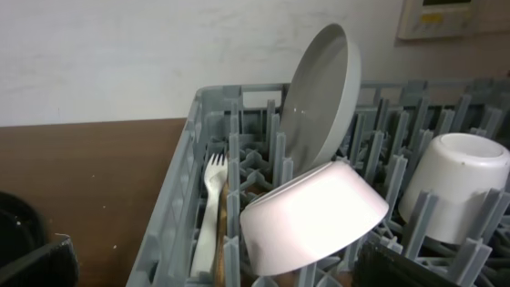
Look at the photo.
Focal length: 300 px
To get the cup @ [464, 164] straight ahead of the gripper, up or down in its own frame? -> Down.
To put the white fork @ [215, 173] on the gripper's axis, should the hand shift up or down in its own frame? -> Down.
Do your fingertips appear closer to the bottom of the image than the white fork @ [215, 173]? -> Yes.
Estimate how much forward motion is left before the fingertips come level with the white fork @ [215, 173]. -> 22.4 cm.
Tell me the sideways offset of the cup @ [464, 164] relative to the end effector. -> Right: 20.7 cm.
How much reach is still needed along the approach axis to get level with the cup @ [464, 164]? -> 14.6 cm.
